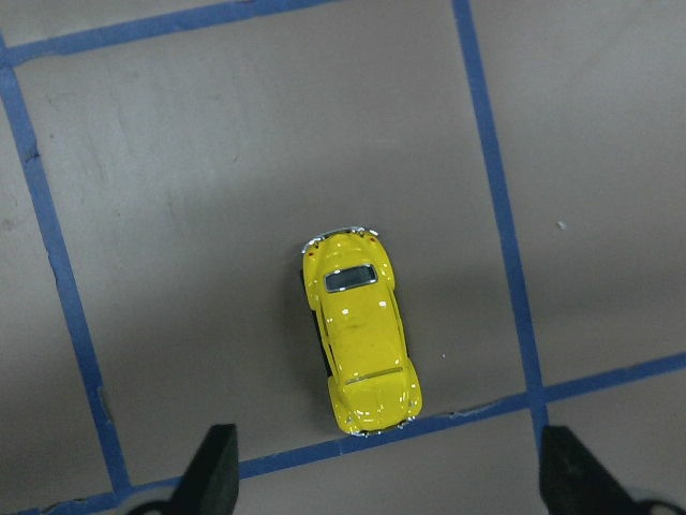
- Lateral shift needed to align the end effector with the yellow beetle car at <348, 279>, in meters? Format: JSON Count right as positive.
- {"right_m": -0.011}
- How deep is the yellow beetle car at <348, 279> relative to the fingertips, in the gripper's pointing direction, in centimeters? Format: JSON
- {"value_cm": 8.0}
